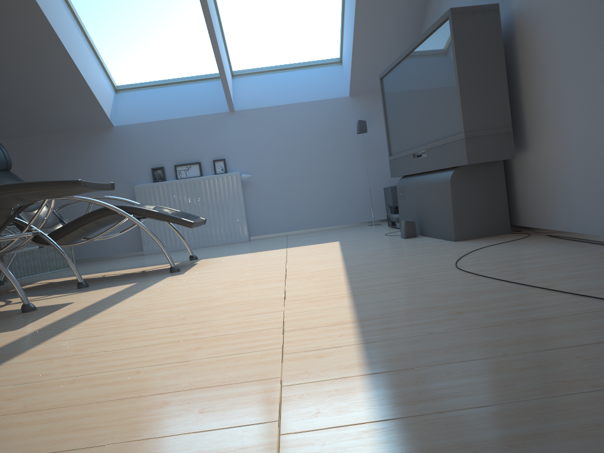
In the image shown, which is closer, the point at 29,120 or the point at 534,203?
the point at 534,203

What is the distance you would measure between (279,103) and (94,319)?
13.6ft

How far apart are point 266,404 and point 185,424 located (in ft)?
0.56

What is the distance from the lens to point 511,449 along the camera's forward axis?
2.66ft

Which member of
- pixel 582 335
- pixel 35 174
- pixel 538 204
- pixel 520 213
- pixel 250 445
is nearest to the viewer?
pixel 250 445

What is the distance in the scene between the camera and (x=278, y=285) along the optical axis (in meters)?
2.66

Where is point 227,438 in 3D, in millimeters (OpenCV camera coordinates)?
(-139, 398, 981)

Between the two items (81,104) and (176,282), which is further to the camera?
(81,104)

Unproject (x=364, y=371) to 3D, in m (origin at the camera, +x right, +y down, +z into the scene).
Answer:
(0.15, 0.35, 1.25)

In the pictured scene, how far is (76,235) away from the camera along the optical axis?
404 centimetres

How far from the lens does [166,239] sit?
5938mm

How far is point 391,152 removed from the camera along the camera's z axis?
4.80 metres

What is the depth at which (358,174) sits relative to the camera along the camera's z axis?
608cm

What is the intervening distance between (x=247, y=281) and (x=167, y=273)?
1.13 m

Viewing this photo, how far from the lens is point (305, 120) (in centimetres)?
603

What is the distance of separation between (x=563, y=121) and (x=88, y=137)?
16.4 feet

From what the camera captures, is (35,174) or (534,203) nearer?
(534,203)

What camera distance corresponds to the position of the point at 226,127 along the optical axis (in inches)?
237

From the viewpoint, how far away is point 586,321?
1.41 meters

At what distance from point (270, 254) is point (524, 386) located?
10.7ft

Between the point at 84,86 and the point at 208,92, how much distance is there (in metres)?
1.39

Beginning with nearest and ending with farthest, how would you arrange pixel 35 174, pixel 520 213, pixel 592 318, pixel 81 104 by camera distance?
1. pixel 592 318
2. pixel 520 213
3. pixel 81 104
4. pixel 35 174

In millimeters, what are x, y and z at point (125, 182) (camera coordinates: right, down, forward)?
(-2023, -505, 6012)
